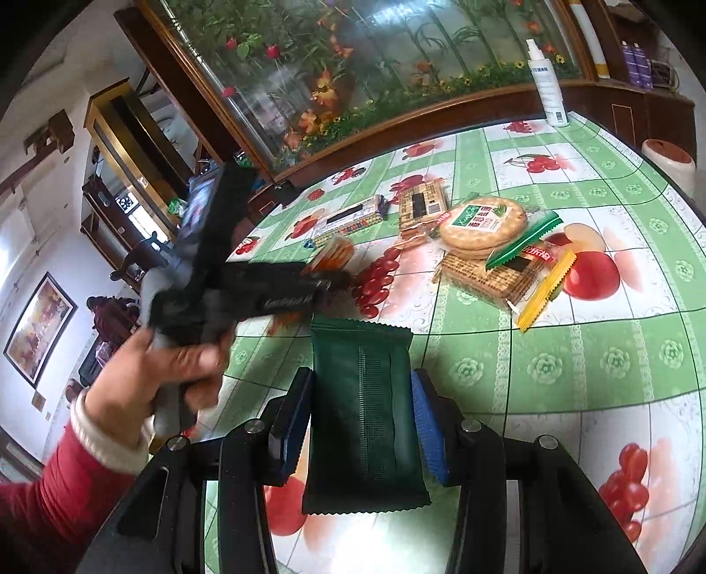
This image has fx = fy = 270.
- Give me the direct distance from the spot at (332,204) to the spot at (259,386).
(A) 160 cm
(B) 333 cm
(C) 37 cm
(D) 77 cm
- C
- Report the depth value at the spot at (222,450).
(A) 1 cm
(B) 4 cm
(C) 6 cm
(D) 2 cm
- C
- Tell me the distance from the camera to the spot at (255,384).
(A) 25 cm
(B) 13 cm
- A
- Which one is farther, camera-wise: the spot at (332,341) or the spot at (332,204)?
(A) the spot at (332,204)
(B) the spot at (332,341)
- A
